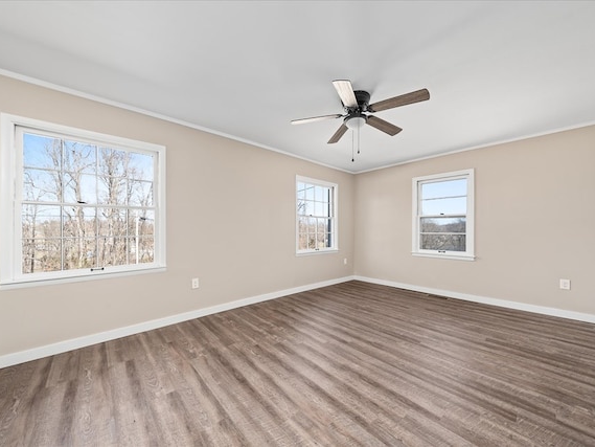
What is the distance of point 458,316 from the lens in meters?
3.40

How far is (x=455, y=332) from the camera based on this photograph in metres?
2.89

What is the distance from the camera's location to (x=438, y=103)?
2672 mm

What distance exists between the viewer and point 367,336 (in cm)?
279

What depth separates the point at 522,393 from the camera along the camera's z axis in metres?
1.83

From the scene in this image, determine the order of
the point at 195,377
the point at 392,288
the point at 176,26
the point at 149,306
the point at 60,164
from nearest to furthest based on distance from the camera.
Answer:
the point at 176,26 → the point at 195,377 → the point at 60,164 → the point at 149,306 → the point at 392,288

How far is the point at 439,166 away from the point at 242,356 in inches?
172

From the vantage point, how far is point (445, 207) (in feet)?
14.8

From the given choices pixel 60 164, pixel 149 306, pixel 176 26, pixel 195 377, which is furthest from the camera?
pixel 149 306

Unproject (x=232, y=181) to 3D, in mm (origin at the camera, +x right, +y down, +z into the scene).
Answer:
(-960, -619, 3702)

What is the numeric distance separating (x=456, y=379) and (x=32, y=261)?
3.84 metres

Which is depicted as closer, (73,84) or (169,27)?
(169,27)

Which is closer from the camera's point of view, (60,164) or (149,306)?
(60,164)

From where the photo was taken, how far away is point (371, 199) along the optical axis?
5.51 meters

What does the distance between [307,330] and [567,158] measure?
4.08 m

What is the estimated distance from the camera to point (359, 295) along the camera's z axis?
4442 millimetres

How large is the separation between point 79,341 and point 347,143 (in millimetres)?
4057

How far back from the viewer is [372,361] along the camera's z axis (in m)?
2.26

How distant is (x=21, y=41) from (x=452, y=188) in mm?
5477

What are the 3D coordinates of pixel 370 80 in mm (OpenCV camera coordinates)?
(656, -1286, 2261)

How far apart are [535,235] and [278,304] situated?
3.85m

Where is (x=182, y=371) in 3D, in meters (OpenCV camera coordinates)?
(-0.96, 1.23, 2.08)

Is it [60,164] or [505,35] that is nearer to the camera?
[505,35]
